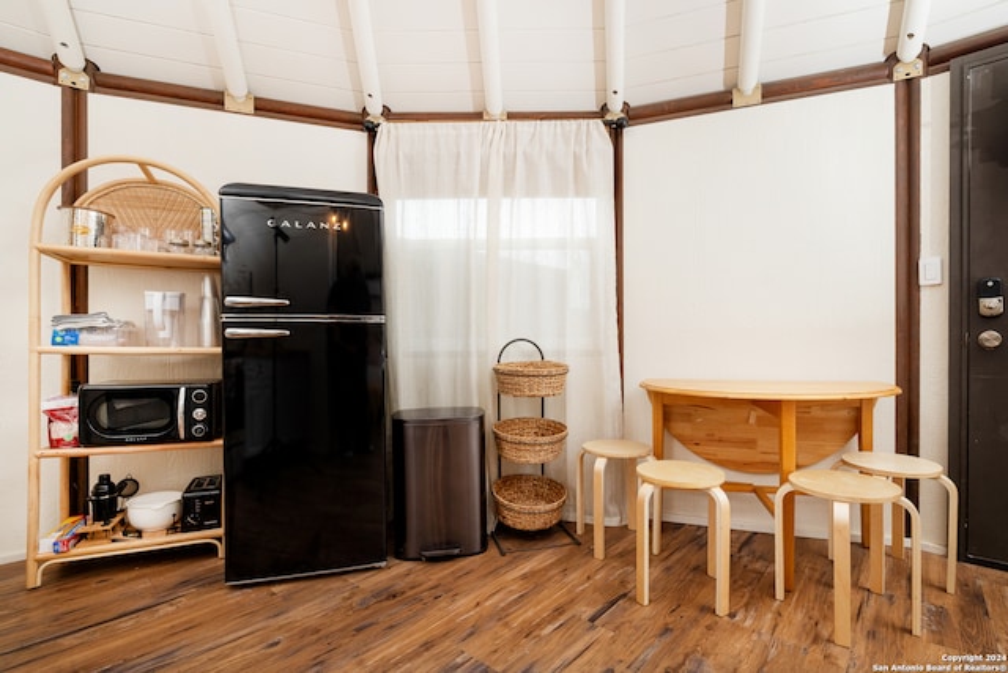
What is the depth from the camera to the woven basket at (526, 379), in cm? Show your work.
Edges: (493, 377), (567, 377)
True span parallel to the image plane ≈ 36.1 cm
Span in the image = 567 - 493 = 74 px
Focal length ≈ 430 px
Distance from the camera = focal length · true span / span in the image = 430 · 36.1 / 74 = 209.8 cm
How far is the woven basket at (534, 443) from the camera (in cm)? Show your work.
Edges: (493, 435), (567, 435)
True span parallel to the image plane ≈ 36.5 cm
Span in the image = 567 - 493 = 74 px
Distance from the camera = focal length · true span / span in the image = 430 · 36.5 / 74 = 212.1 cm
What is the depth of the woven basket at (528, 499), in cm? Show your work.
Edges: (491, 495), (567, 495)
True span parallel to the image plane ≈ 39.7 cm
Span in the image = 567 - 491 = 76 px
Distance from the camera = focal length · true span / span in the image = 430 · 39.7 / 76 = 224.6 cm
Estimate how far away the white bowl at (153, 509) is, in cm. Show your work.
Edges: (125, 511), (181, 511)
True span parallel to the image plane ≈ 25.2 cm
Span in the image = 181 - 125 = 56 px
Distance from the camera = focal length · true span / span in the image = 430 · 25.2 / 56 = 193.5 cm
